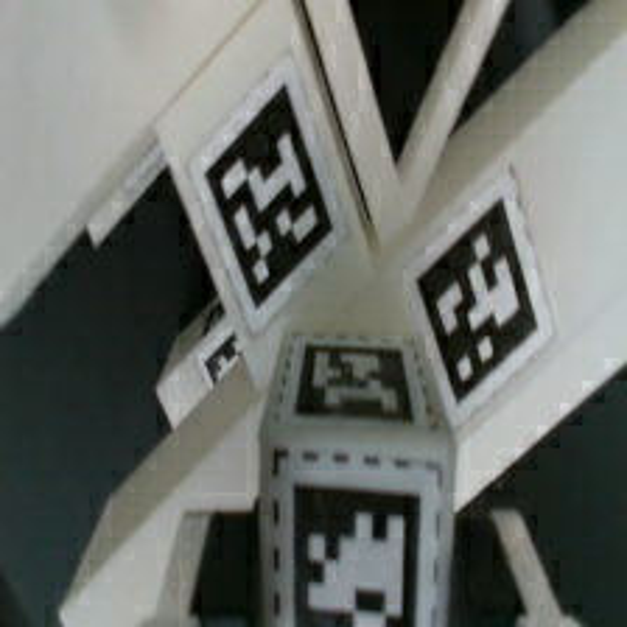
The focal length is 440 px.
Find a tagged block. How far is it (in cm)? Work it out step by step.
Position in the image: (356, 508)
Endpoints: (264, 481), (449, 481)
Apparent size = 449 − 264 = 185 px
Real size ≈ 2.7 cm
Distance = focal length × real size / apparent size = 440 × 2.7 / 185 = 6.4 cm
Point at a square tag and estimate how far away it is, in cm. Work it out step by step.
Position in the image: (261, 180)
Endpoints: (208, 216), (330, 175)
Apparent size = √((330 − 208)² + (216 − 175)²) = 129 px
Real size ≈ 2.6 cm
Distance = focal length × real size / apparent size = 440 × 2.6 / 129 = 8.9 cm
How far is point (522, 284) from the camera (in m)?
0.10
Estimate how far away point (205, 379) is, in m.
0.17
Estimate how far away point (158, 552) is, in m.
0.11
